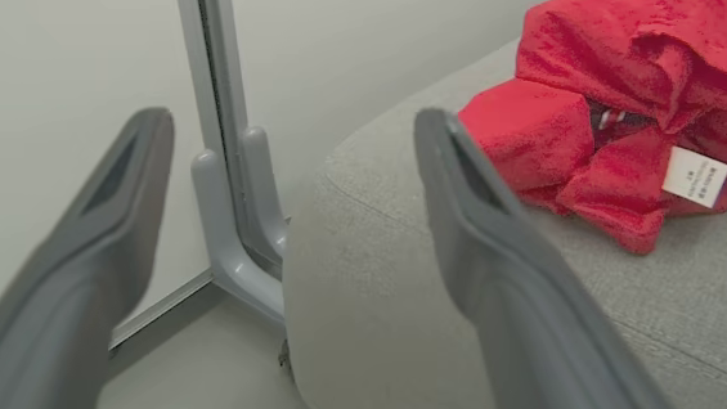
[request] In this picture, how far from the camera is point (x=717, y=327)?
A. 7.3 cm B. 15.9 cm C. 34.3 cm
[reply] C.
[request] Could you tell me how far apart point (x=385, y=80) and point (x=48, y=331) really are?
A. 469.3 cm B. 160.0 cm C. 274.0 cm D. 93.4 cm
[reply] D.
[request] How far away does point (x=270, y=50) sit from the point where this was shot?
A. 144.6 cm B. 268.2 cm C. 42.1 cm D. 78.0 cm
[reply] D.
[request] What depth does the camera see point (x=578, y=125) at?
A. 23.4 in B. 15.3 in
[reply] B.
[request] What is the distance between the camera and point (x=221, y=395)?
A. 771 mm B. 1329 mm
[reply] A.
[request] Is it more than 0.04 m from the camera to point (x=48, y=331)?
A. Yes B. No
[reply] A.
